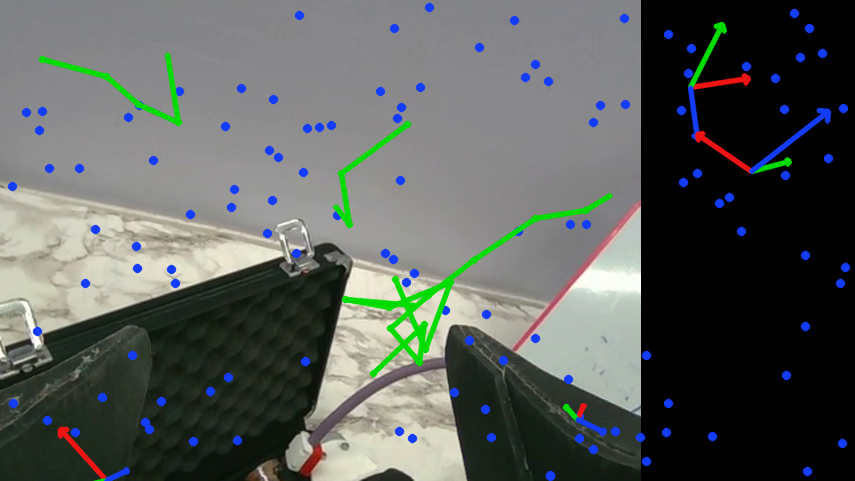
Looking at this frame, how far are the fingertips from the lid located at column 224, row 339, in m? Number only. 0.300
